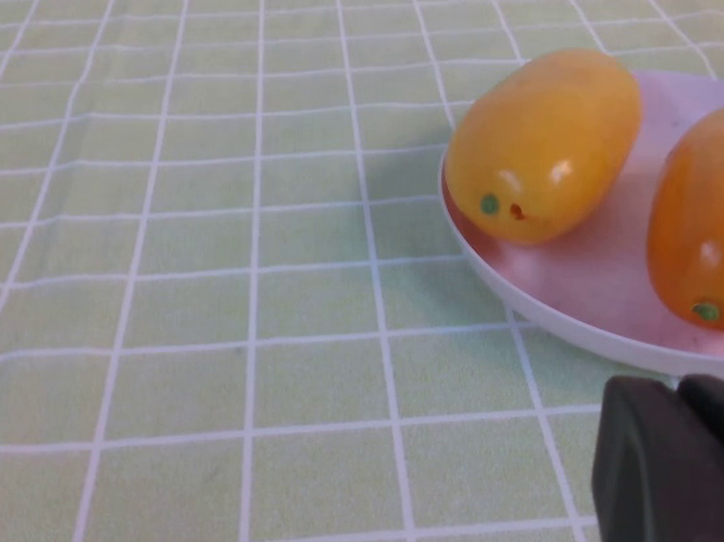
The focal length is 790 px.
[INFO] the pink plate located at (601,298) observed depth (m): 0.29
[INFO] the surface at (578,189) observed depth (m): 0.27
[INFO] the surface at (695,431) observed depth (m): 0.09
[INFO] the surface at (641,50) observed depth (m): 0.44
[INFO] the surface at (22,293) observed depth (m): 0.31
[INFO] the surface at (605,343) observed depth (m): 0.25
[INFO] farthest of the surface at (343,5) and the surface at (150,225): surface at (343,5)
[INFO] measured distance the pink plate located at (601,298) to the surface at (343,5) (m): 0.28
